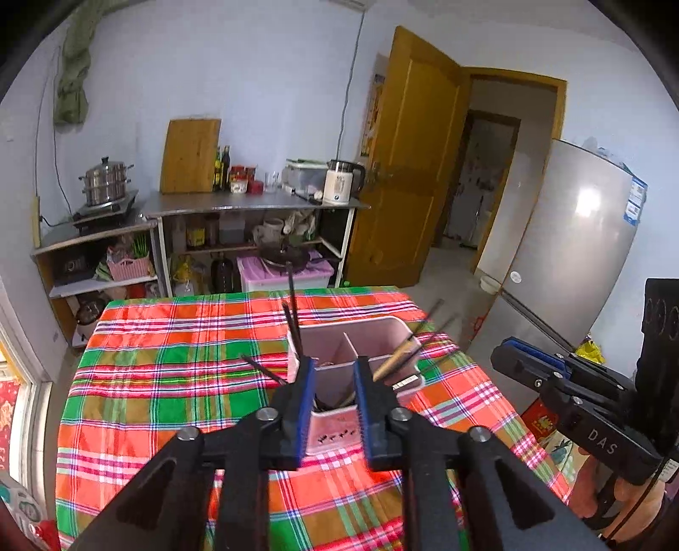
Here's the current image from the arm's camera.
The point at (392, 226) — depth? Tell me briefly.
Estimated at 176 centimetres.
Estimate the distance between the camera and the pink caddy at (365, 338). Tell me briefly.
33 centimetres or so.
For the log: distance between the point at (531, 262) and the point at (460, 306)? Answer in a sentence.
I get 131 centimetres.
